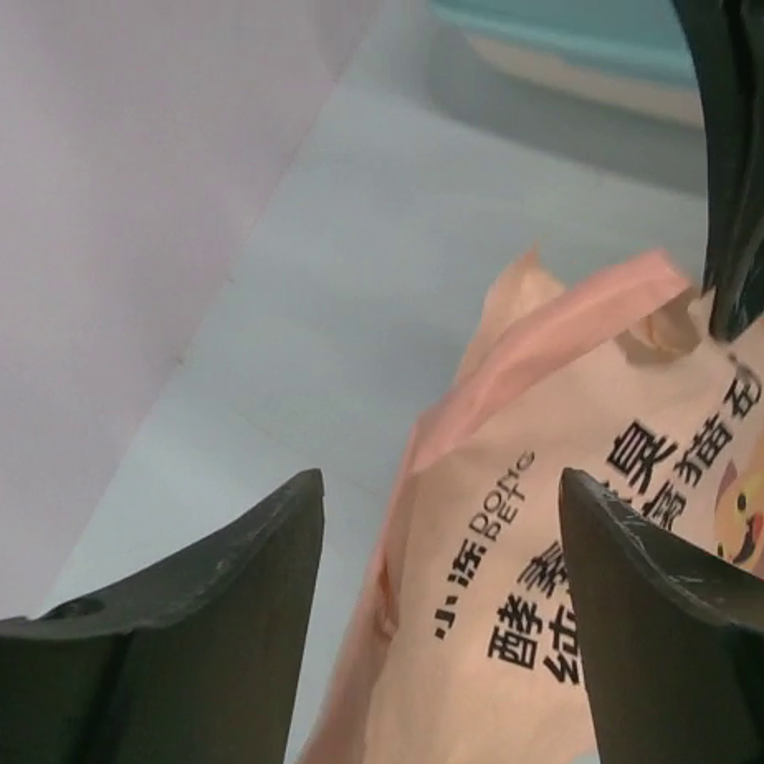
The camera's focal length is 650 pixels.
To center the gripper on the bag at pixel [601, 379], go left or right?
Right.

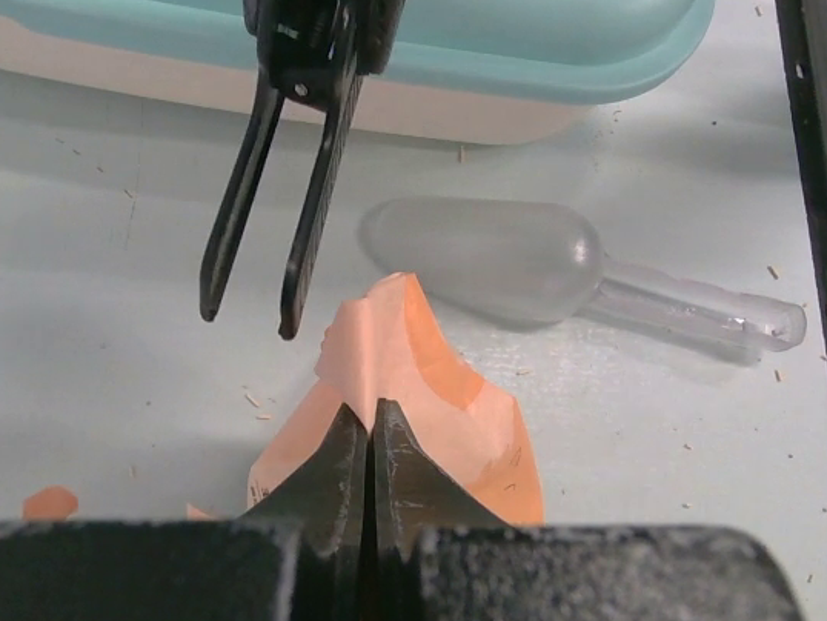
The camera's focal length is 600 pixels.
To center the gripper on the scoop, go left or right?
Right.

